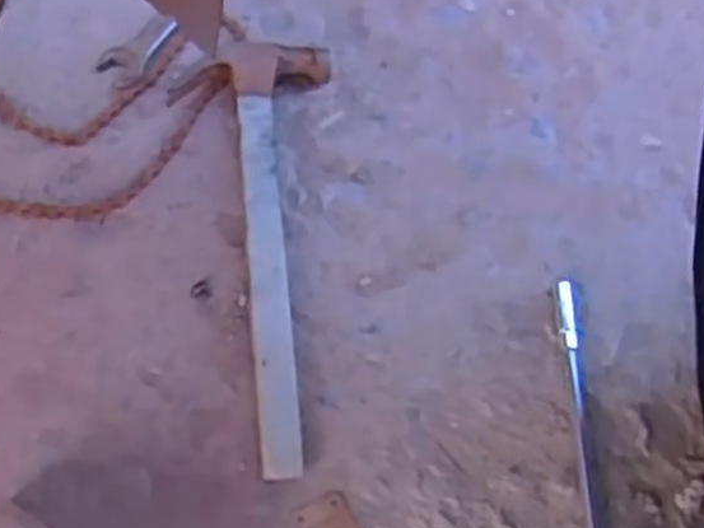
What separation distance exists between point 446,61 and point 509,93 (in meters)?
0.058

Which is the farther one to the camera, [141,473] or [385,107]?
[385,107]

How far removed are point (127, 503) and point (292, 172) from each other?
273mm

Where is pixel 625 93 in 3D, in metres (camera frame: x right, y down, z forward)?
(0.222, -0.140, 0.774)

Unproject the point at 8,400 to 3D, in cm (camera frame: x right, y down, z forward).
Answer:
(-23.7, 9.4, 62.9)

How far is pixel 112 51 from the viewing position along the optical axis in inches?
28.46

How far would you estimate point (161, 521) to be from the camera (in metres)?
0.603

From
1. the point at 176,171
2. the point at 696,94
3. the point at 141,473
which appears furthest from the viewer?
the point at 696,94

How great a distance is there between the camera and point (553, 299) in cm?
69.6

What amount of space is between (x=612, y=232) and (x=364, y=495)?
0.277 metres

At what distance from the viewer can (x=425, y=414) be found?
659 mm

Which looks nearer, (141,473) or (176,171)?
(141,473)

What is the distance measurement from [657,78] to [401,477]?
0.395 meters

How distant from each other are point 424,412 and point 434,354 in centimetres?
4.3

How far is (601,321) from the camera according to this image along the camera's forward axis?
70.0 centimetres

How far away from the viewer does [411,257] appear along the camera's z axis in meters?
0.704

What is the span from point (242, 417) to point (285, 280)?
0.332ft

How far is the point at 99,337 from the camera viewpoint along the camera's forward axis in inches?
25.62

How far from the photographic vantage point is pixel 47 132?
70.4cm

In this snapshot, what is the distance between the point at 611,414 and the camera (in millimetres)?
674

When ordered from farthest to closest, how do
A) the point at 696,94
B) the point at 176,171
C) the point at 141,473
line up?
the point at 696,94, the point at 176,171, the point at 141,473

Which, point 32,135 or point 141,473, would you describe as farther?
point 32,135

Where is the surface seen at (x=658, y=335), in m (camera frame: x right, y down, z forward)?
(0.224, 0.052, 0.704)
